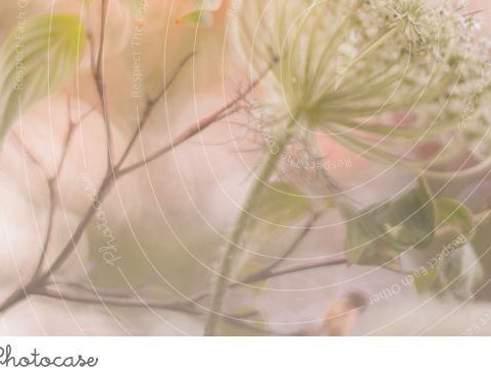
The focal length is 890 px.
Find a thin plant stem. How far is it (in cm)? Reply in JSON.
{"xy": [239, 233], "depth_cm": 24.5}
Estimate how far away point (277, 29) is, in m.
0.24
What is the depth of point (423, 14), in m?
0.24
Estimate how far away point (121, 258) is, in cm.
24.4
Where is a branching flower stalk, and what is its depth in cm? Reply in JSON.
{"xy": [364, 54], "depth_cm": 24.2}
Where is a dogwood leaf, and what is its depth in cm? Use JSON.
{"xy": [36, 63], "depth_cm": 24.4}
